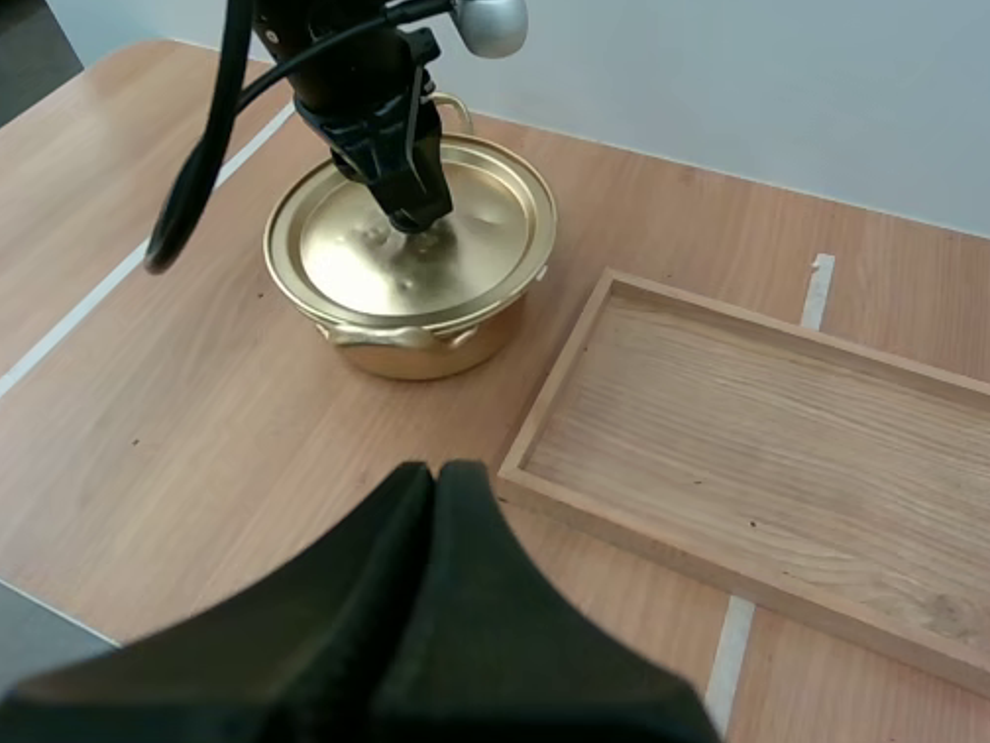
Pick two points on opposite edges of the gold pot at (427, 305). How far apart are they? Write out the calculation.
Real size ≈ 15.2 cm
Edges: (286, 292), (554, 231)
Apparent size = sqrt((554 - 286)^2 + (292 - 231)^2) = 275 px
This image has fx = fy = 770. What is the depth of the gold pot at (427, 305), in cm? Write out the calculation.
Distance = focal length * real size / apparent size = 770 * 15.2 / 275 = 42.6 cm
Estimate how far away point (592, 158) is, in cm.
59.9
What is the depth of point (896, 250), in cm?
52.1
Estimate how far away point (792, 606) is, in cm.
35.4
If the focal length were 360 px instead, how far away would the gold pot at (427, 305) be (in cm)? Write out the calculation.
Distance = focal length * real size / apparent size = 360 * 15.2 / 275 = 19.9 cm
